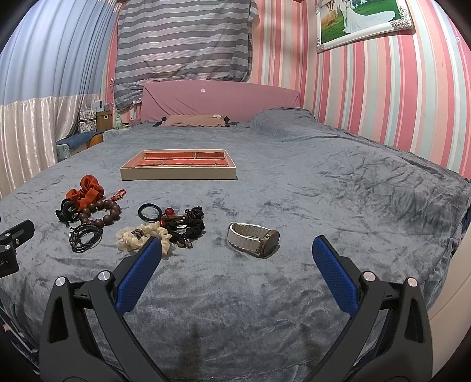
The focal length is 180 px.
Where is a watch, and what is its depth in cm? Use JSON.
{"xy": [257, 240], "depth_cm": 25.1}
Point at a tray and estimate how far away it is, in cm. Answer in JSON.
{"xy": [205, 167], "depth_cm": 47.9}
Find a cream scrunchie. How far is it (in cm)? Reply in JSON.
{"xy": [128, 241], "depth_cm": 20.0}
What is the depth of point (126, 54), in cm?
155.9
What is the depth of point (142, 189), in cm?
40.3
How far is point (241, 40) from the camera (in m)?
1.684
